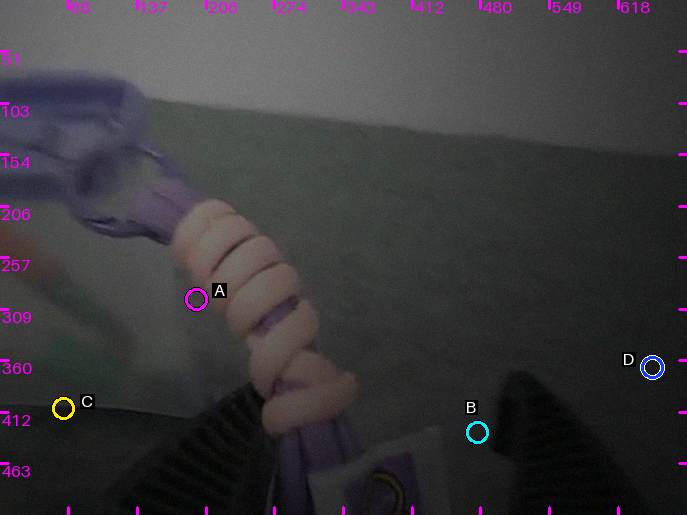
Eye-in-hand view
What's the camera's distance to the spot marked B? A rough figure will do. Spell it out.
thirty-one centimetres

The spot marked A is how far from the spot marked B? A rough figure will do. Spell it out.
eighteen centimetres

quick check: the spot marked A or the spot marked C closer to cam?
the spot marked C

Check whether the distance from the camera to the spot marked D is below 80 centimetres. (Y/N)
Y

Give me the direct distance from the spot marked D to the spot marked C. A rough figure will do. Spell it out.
thirty-three centimetres

